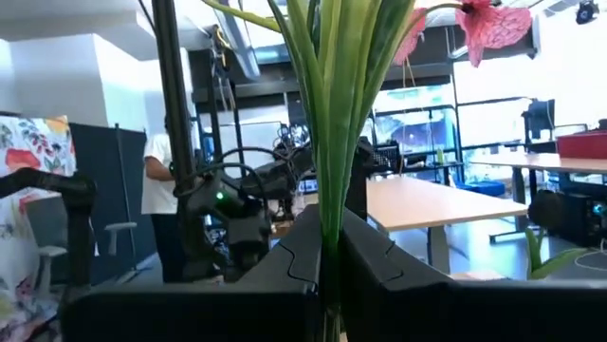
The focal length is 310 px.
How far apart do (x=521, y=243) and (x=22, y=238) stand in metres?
4.285

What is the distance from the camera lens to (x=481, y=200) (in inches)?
67.13

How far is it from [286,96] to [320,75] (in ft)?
15.905

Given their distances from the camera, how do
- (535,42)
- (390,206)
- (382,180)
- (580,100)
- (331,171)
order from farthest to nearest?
(535,42) → (580,100) → (382,180) → (390,206) → (331,171)

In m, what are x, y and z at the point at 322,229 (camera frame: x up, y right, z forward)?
(-0.017, 0.006, 0.087)

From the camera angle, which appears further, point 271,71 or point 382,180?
point 271,71

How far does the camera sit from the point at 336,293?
9.1cm

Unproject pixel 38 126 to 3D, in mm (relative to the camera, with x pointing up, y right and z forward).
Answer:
(343, -2156, 2500)

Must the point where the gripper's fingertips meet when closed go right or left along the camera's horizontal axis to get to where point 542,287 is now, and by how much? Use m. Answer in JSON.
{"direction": "right", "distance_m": 0.018}

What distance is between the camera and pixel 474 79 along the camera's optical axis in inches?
178.08

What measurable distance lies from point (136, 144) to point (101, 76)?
2.844 feet

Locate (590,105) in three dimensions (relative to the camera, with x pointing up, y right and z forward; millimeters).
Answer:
(720, 3310, 3504)

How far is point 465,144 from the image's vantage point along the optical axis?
4.483m

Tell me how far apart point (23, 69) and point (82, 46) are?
651 millimetres

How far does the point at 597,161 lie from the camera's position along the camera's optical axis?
2.313m

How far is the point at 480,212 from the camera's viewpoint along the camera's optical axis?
1486 millimetres

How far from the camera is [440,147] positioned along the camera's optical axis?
178.06 inches

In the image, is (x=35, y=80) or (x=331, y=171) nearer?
(x=331, y=171)

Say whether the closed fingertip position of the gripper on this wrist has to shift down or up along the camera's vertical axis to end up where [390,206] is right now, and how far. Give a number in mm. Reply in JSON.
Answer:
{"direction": "down", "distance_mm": 208}

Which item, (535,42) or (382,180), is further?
(535,42)

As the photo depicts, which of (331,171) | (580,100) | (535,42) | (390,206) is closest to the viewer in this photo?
(331,171)

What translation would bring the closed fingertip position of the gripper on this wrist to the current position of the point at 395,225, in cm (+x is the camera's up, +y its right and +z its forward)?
(-24.6, 42.5, 133.4)

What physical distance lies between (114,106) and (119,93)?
224 millimetres

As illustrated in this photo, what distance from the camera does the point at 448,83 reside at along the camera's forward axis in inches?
180.49

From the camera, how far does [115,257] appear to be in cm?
275.0

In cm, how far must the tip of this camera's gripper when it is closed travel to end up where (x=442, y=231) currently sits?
167.5

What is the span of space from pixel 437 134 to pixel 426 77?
0.880 meters
